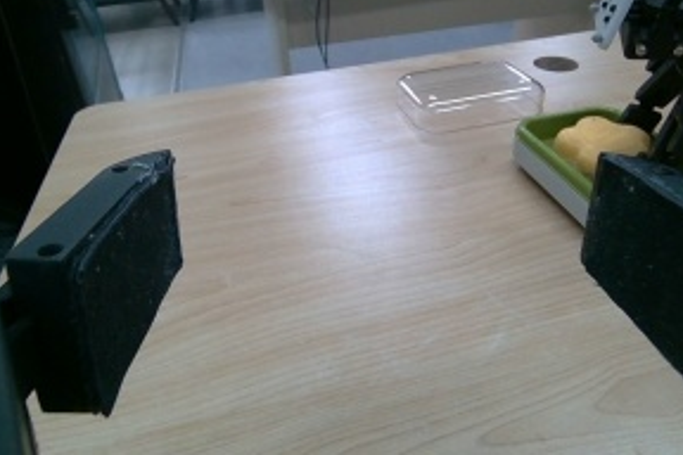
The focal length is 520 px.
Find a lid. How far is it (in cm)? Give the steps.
Pixel: (468, 93)
Edges: (398, 107), (539, 84)
Apparent size = sqrt((539 - 398)^2 + (107 - 84)^2) = 143 px
Actual size: about 14.0 cm
Distance = focal length * actual size / apparent size = 520 * 14.0 / 143 = 50.9 cm
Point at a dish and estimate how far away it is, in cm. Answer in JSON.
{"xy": [539, 148], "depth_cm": 37.5}
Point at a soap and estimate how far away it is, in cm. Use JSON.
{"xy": [596, 138], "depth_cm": 36.3}
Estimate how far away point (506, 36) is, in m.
1.602
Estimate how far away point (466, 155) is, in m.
0.442
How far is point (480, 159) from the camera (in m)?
0.435
